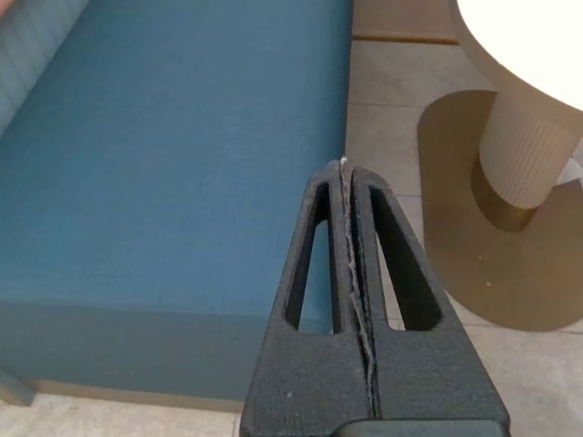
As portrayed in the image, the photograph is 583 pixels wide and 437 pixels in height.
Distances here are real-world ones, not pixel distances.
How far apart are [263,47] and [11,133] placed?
39.3 cm

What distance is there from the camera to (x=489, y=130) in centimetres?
106.1

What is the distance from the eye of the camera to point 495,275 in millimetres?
1072

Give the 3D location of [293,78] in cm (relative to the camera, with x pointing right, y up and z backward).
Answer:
(0.3, 21.1, -76.1)

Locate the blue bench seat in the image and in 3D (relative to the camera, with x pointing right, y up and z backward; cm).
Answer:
[170,117], at (-17.0, 14.2, -71.5)

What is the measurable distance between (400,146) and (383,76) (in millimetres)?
288

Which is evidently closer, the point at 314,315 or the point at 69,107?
the point at 314,315

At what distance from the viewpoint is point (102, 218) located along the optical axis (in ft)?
1.992

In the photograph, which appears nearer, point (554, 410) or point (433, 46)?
point (554, 410)

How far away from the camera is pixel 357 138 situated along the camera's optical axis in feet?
4.339

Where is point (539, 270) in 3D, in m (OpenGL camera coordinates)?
(0.527, -0.110, -1.077)

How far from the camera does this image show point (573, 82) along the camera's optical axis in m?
0.343

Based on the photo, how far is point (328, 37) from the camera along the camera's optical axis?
2.695ft

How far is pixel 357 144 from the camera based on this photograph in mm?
1309

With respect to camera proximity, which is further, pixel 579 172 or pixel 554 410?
pixel 579 172

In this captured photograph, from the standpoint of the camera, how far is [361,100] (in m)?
1.414

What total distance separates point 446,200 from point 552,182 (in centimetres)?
24.8

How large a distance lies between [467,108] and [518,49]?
3.524 feet
